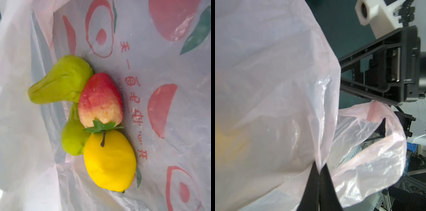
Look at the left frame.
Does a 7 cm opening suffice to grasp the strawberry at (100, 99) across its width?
yes
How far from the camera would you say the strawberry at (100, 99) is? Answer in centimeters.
about 21.7 cm
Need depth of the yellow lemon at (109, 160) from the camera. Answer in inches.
about 9.2 in
